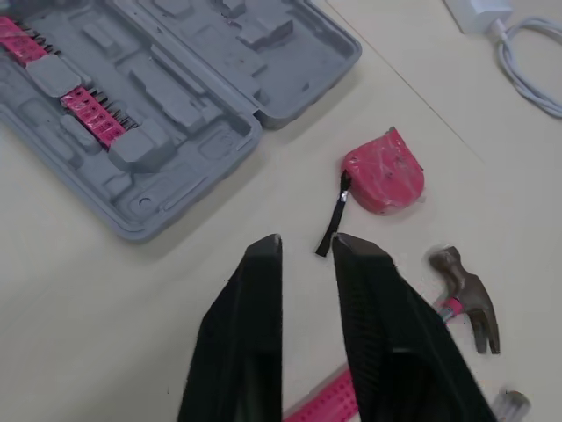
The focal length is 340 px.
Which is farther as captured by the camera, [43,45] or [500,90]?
[500,90]

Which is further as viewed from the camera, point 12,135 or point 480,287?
point 480,287

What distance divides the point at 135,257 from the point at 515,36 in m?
0.452

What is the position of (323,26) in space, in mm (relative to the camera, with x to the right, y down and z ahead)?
(35, -165, 299)

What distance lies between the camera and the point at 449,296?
245mm

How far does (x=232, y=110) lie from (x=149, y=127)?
2.26 inches

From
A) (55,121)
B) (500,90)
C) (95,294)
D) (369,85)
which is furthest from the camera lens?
(500,90)

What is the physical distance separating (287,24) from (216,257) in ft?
0.699

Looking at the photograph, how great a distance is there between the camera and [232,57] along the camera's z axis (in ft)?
0.903

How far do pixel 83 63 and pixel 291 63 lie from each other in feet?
0.518

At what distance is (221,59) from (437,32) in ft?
0.798

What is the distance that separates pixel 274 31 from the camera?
29.0 cm

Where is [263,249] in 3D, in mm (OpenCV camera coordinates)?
(-5, 9, 85)

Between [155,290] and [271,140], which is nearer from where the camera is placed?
[155,290]

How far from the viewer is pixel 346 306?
88 millimetres

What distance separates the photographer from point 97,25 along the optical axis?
0.826 ft

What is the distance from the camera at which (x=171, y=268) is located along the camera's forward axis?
0.212 meters

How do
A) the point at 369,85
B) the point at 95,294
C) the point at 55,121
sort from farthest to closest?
the point at 369,85 > the point at 55,121 > the point at 95,294

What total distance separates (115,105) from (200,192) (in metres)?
0.090

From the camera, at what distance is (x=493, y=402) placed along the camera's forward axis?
227 mm

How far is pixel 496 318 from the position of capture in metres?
0.251

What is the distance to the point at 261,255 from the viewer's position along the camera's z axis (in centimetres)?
8.1

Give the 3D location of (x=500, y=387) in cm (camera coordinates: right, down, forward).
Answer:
(14.9, 11.8, 23.3)
